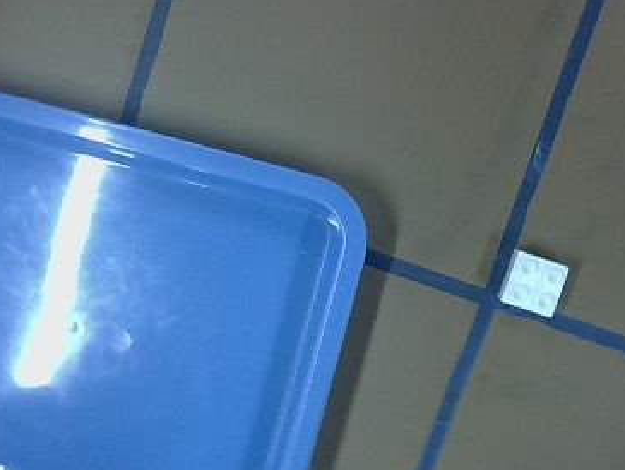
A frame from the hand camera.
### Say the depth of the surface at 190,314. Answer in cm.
Estimated at 51.0 cm.

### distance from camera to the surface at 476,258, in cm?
The surface at 476,258 sits about 48.4 cm away.

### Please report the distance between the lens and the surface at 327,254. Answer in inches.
19.2 in from the camera.

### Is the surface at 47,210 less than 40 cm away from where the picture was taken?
no

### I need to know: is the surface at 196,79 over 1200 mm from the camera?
no

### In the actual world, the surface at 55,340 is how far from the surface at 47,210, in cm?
Straight line: 8.3 cm.

